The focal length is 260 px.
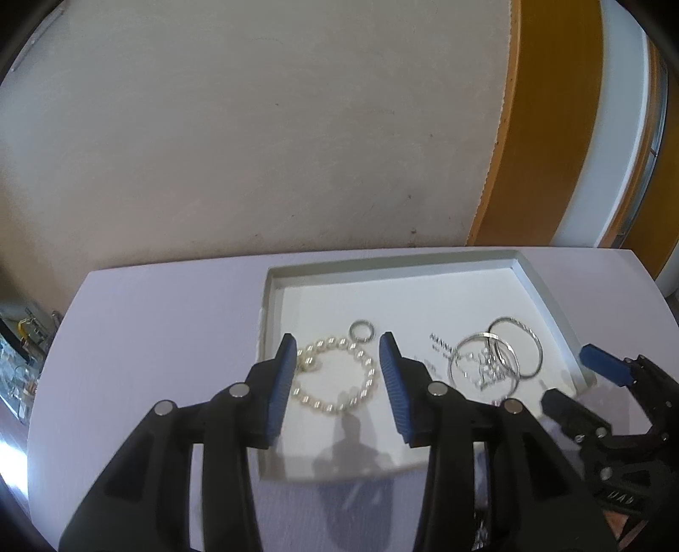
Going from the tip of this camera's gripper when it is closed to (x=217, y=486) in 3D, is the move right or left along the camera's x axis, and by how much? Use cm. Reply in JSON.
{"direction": "left", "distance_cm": 2.7}

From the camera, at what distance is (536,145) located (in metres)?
0.21

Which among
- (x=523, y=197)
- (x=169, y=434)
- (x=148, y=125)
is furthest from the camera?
(x=523, y=197)

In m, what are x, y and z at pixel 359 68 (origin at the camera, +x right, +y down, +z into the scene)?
(0.019, -0.189, 0.177)

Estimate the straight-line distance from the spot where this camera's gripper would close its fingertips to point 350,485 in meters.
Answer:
0.11

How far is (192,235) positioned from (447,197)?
12.69 inches

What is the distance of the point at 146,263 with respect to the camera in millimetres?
317

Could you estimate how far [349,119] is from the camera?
0.706ft

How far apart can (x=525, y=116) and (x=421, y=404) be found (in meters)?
0.30

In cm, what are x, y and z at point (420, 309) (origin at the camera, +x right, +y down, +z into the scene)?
(8.0, 3.0, 24.5)

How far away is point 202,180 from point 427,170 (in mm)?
249

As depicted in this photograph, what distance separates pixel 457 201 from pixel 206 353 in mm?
323

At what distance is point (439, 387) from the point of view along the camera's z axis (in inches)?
2.98

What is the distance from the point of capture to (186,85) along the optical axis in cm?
16.6

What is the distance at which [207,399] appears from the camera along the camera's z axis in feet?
0.60

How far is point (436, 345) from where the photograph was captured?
0.22 m

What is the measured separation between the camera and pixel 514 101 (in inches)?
6.91

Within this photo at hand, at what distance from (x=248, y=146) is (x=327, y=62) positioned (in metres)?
0.11

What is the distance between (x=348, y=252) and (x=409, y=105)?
179 mm

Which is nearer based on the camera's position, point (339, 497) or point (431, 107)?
point (339, 497)

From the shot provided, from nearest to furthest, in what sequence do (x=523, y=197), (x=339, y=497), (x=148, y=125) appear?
(x=339, y=497) < (x=148, y=125) < (x=523, y=197)

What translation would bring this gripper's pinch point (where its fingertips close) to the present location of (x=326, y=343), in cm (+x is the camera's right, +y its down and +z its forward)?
(-1.0, 2.1, 9.0)

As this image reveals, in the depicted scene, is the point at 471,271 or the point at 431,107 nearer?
the point at 431,107

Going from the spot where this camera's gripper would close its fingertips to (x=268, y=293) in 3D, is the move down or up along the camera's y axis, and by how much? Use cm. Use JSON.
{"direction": "up", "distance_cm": 2.1}

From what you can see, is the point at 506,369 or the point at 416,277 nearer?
the point at 506,369

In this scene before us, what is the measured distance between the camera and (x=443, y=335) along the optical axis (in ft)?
0.73

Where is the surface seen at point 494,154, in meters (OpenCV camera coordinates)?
(0.178, -0.143, 0.235)
